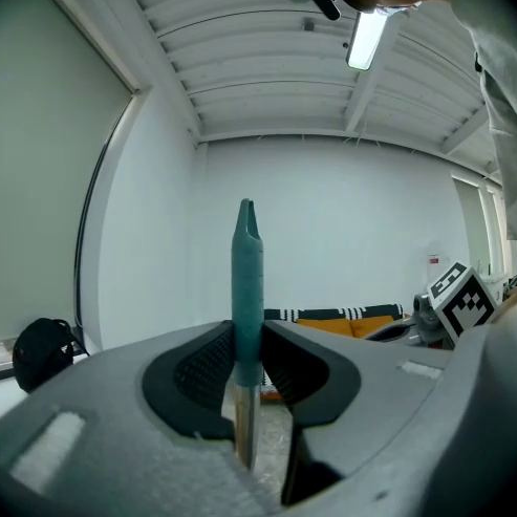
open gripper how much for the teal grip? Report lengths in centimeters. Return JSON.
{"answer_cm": 1.8}
